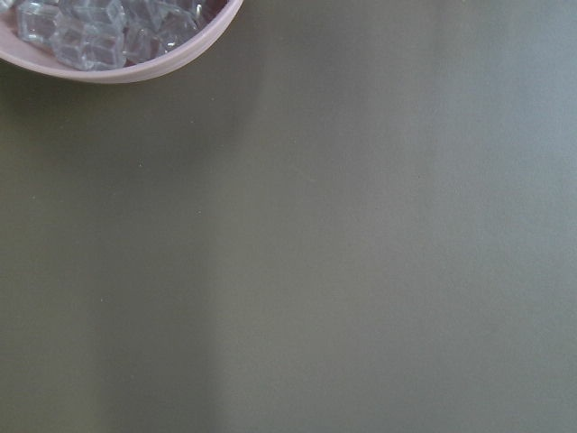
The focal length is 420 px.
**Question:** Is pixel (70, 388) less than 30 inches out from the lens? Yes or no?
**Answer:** yes

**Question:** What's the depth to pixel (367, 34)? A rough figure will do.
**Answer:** around 13 inches

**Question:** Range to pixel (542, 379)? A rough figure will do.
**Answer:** around 14 inches

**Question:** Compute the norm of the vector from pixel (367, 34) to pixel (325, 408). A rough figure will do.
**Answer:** around 12 inches

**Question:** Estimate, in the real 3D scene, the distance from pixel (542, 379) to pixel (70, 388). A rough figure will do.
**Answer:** around 15 inches

